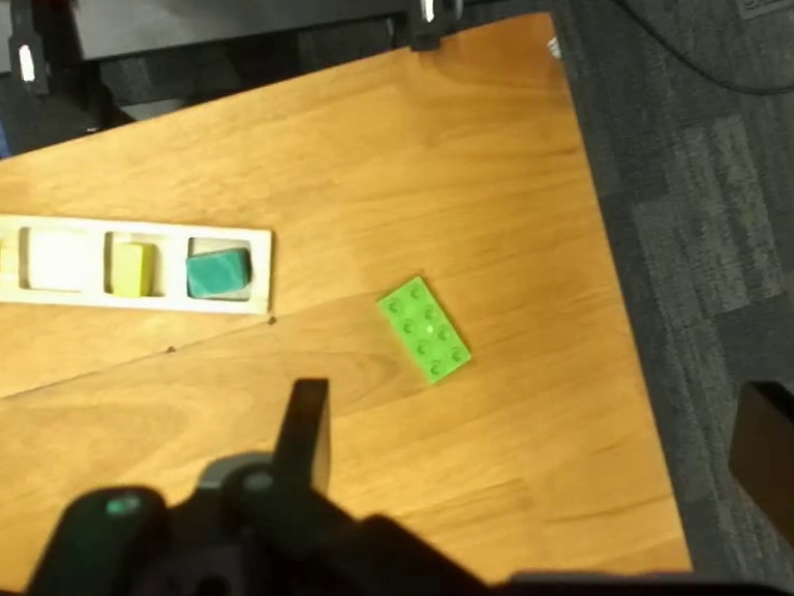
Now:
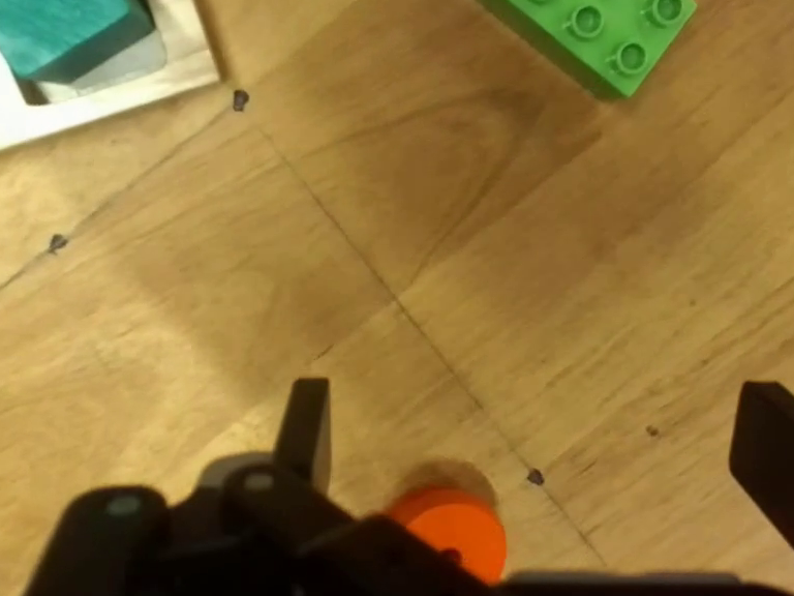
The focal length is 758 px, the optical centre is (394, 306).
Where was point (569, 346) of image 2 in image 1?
[376, 479]
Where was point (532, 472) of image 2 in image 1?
hidden
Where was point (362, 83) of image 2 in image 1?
[326, 332]
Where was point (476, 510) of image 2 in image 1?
hidden
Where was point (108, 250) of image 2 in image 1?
[190, 360]
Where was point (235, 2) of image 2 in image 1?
[286, 282]
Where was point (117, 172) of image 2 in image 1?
[208, 330]
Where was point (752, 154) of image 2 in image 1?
[486, 424]
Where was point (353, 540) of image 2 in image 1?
on the gripper
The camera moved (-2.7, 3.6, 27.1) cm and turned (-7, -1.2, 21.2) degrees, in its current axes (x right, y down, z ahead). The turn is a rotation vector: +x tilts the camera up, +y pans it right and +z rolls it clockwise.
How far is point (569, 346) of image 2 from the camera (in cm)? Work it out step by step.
In image 1: (376, 479)
Lens distortion: small
With the camera's turn undone = (376, 479) rotated by (7, 1.2, -21.2) degrees = (438, 378)
Disparity in x = 438 - 569 = -131 px
Pixels from centre = 438 - 394 = 44 px
Depth = (focal length * move right - pixels from centre * move ahead) / disparity = (758 * (-2.7) - 44 * 27.1) / (-131) = (-2046.6 - 1192.4) / (-131) = -3239 / (-131) = 24.7 cm
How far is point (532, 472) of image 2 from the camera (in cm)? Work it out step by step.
In image 1: hidden, so can't triangulate
Estimated depth ~ 24.9 cm
